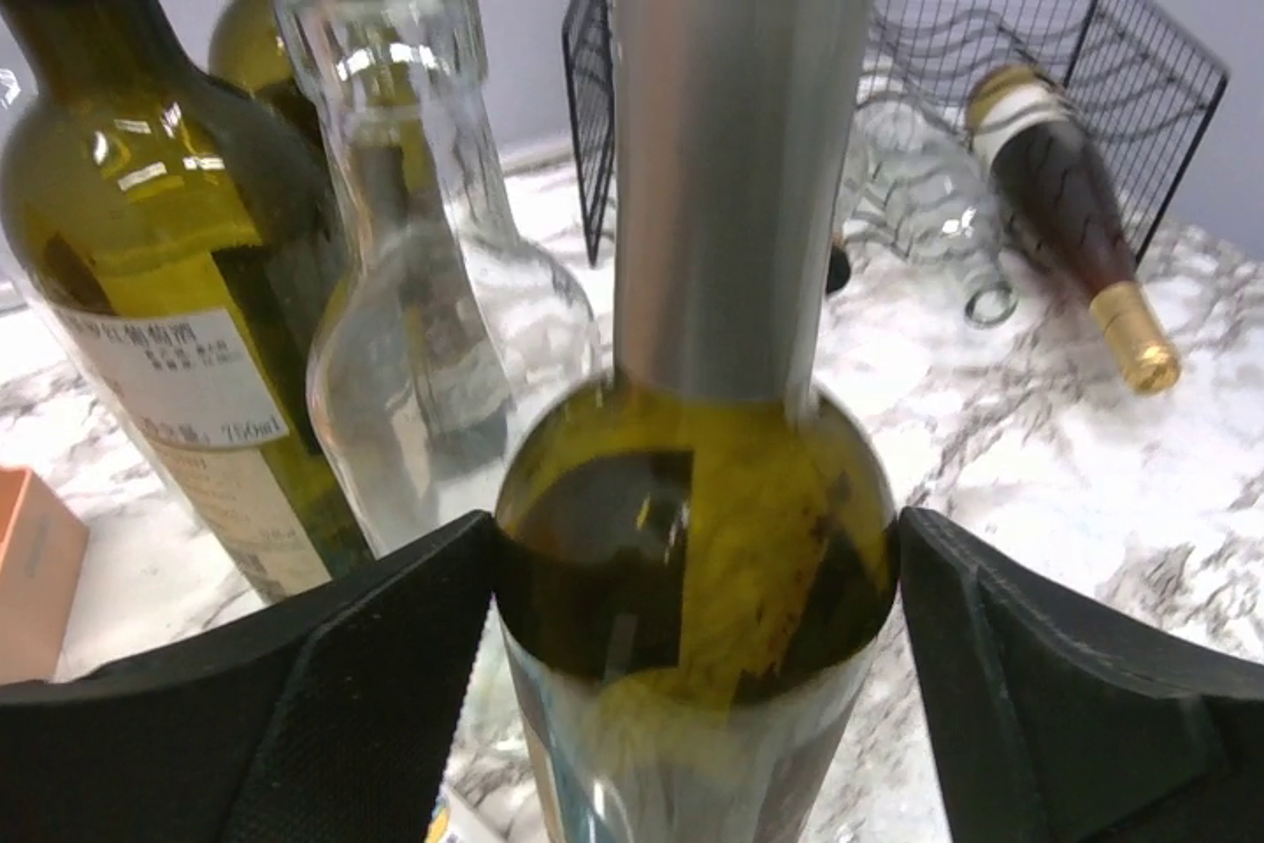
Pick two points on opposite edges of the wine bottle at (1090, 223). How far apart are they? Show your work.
Physical span ≈ 5.2 cm
Edges: (1045, 252), (1117, 207)
Apparent span = √((1117 - 1045)² + (252 - 207)²) = 85 px
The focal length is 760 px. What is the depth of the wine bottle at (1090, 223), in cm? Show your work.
Distance from the camera = focal length × physical span / apparent span = 760 × 5.2 / 85 = 46.5 cm
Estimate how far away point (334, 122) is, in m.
0.122
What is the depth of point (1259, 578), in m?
0.365
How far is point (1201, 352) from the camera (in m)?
0.486
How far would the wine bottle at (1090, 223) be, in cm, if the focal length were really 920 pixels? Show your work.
Distance from the camera = focal length × physical span / apparent span = 920 × 5.2 / 85 = 56.3 cm
